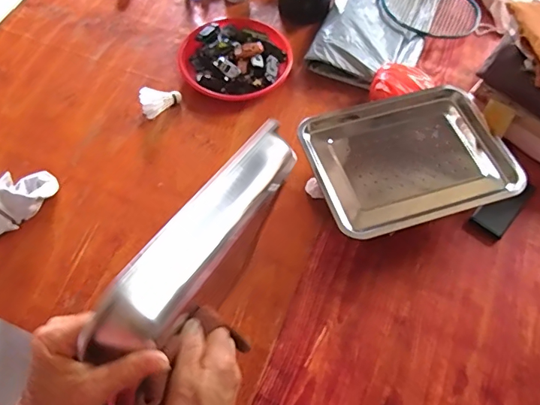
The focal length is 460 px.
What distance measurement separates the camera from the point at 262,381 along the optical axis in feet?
2.411

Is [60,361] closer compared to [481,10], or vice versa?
[60,361]

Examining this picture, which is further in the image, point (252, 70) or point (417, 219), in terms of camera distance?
point (252, 70)

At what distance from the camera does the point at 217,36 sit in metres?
1.071

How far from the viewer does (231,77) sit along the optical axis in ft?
3.316

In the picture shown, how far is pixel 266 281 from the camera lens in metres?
0.823

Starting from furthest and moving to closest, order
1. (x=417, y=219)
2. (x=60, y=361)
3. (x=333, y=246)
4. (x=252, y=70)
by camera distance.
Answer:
(x=252, y=70) → (x=333, y=246) → (x=417, y=219) → (x=60, y=361)

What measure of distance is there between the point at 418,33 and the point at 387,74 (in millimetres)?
222

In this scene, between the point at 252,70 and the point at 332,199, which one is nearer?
the point at 332,199

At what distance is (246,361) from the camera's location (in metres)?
0.747

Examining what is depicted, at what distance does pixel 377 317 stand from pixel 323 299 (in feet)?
0.312

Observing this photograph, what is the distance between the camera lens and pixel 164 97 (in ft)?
3.220

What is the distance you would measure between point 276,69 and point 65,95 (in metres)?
0.474

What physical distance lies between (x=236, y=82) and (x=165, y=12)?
0.328 m

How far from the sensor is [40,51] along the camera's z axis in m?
1.076

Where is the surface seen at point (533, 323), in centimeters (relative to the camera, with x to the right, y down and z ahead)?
(44.4, 20.5, 80.3)

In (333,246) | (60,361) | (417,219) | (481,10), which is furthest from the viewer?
(481,10)

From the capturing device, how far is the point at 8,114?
0.982 m

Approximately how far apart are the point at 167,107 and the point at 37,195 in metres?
0.316

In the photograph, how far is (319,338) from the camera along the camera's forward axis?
0.780 meters

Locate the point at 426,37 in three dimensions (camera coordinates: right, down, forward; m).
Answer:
(0.372, -0.393, 1.135)

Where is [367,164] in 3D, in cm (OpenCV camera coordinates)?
(17.8, -6.8, 86.1)

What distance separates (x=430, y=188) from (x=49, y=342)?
68.3cm
